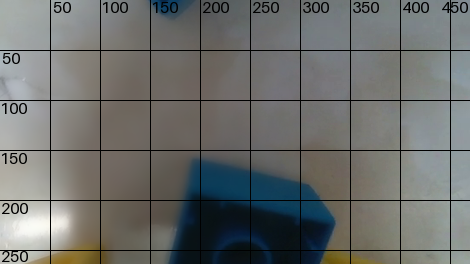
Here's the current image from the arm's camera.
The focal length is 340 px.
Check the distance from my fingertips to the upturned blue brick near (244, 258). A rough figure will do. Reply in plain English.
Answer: The gap from the gripper tips to the upturned blue brick near (244, 258) is around 2 cm.
